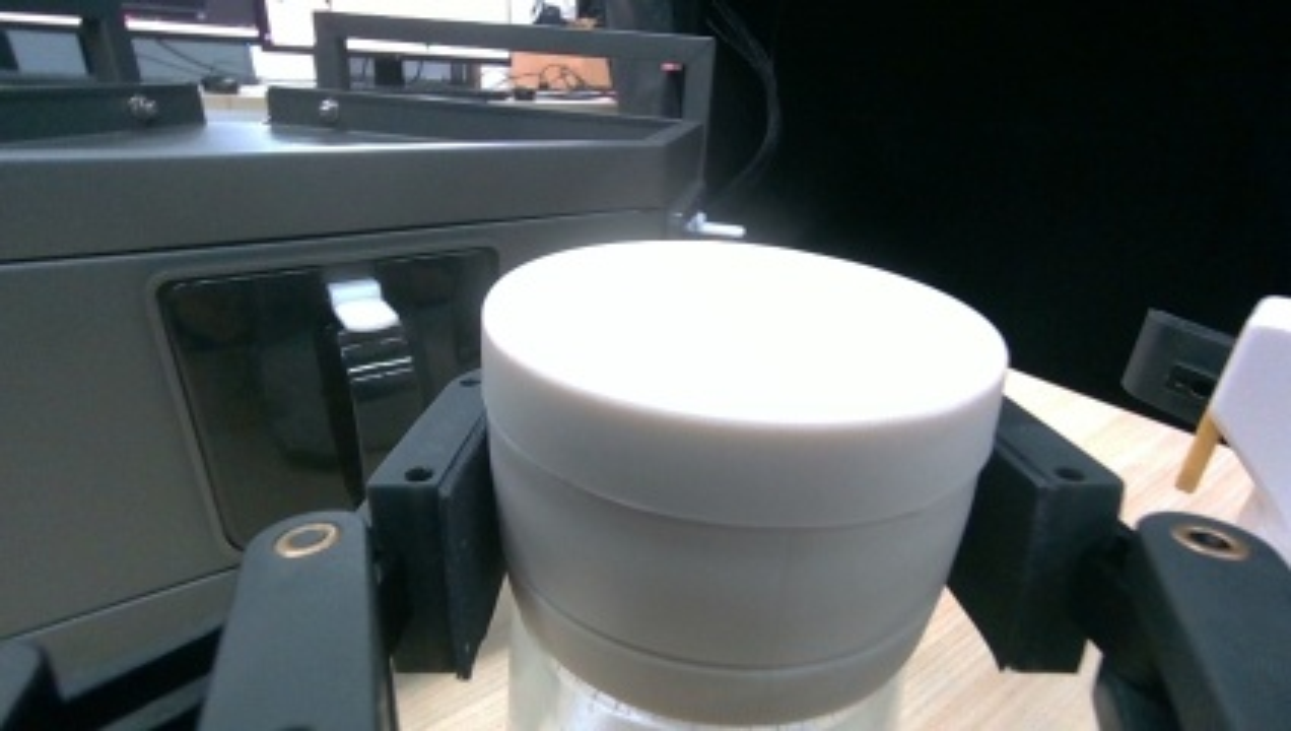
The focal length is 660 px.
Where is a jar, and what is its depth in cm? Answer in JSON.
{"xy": [744, 458], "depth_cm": 5.6}
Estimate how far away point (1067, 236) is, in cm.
106.2
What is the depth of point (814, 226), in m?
1.46
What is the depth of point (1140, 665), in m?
0.06
